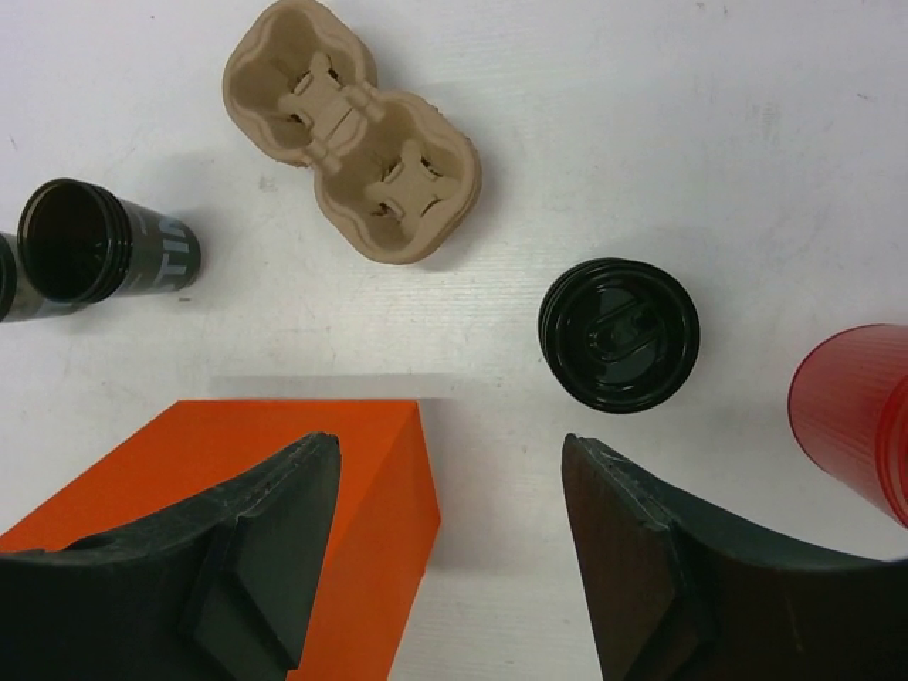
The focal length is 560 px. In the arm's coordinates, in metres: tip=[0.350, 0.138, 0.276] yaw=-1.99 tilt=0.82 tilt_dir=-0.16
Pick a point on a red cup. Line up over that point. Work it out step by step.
Red cup: at (859, 413)
Spot straight below the gripper: (537, 341)
Gap right in the image ~ 0.162 m
Gap up in the image ~ -0.026 m
Image right, in the arm's axes = (cos(yaw), sin(yaw)) = (cos(-1.99), sin(-1.99)) = (-0.407, -0.913)
Image up, in the arm's axes = (-sin(yaw), cos(yaw)) = (0.913, -0.407)
Move = gap right * image right + gap up * image up = 0.162 * (-0.407, -0.913) + (-0.026) * (0.913, -0.407) = (-0.090, -0.137) m
Target = tip + move = (0.350, 0.138) + (-0.090, -0.137) = (0.260, 0.001) m
Distance to move = sqrt((-0.090)**2 + (-0.137)**2) = 0.164 m
Lined up to begin with (within 0.02 m)? 0.164 >= 0.02, so no
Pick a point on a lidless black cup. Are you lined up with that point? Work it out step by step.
Lidless black cup: at (98, 241)
Spot straight below the gripper: (537, 341)
Gap right in the image ~ -0.326 m
Gap up in the image ~ 0.070 m
Image right, in the arm's axes = (cos(yaw), sin(yaw)) = (cos(-1.99), sin(-1.99)) = (-0.407, -0.913)
Image up, in the arm's axes = (-sin(yaw), cos(yaw)) = (0.913, -0.407)
Move = gap right * image right + gap up * image up = -0.326 * (-0.407, -0.913) + 0.070 * (0.913, -0.407) = (0.197, 0.269) m
Target = tip + move = (0.350, 0.138) + (0.197, 0.269) = (0.547, 0.407) m
Distance to move = sqrt(0.197**2 + 0.269**2) = 0.333 m
Lined up (within 0.02 m)? 0.333 >= 0.02, so no
